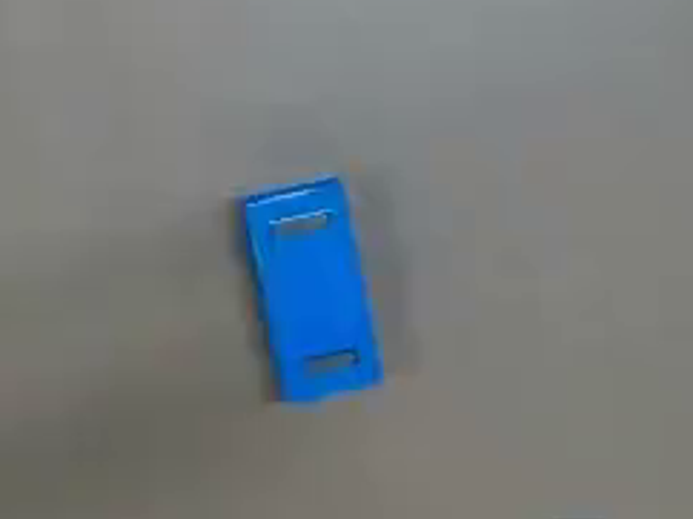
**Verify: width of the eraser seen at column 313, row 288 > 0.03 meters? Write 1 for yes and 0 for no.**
1

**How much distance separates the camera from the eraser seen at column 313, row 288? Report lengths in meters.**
about 0.559 meters

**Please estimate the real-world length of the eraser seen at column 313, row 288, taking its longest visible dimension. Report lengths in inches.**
about 4.3 inches

